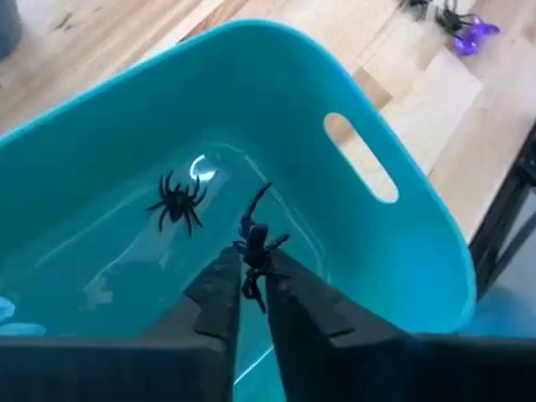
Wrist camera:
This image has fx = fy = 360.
In the direction the gripper is pointing, how far off is the green tray near x=399, y=241?
Options: 49 millimetres | 171 millimetres | 91 millimetres
Answer:
49 millimetres
What's the left-right separation from the fingertips to the green tray near x=399, y=241?
Options: left by 68 millimetres | right by 68 millimetres
Answer:
right by 68 millimetres
